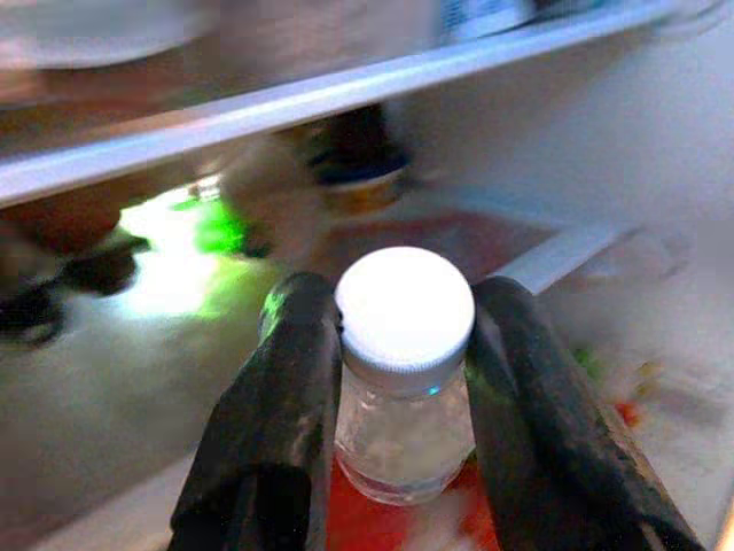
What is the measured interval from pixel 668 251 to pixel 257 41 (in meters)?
0.314

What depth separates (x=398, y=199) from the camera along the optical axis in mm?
484

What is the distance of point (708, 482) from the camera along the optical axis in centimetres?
38.2

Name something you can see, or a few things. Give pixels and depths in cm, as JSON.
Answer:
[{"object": "white screw cap", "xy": [404, 367], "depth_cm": 8.2}]

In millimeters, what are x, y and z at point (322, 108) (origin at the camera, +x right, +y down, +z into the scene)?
(-18, -62, 174)

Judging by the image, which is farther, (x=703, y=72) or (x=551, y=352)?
(x=703, y=72)

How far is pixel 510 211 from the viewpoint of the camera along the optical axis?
15.77 inches

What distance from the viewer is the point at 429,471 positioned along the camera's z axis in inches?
4.60

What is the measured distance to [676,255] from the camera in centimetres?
32.9

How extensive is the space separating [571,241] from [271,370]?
32.9cm

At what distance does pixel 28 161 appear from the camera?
123 millimetres

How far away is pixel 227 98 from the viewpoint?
6.01 inches

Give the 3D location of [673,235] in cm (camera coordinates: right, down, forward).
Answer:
(21.5, -2.6, 32.5)

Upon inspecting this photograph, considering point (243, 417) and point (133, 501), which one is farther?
point (133, 501)

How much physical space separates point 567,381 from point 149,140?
132 mm

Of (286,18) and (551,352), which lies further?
(286,18)

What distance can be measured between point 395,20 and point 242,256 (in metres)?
0.269

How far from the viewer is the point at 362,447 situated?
0.367 feet
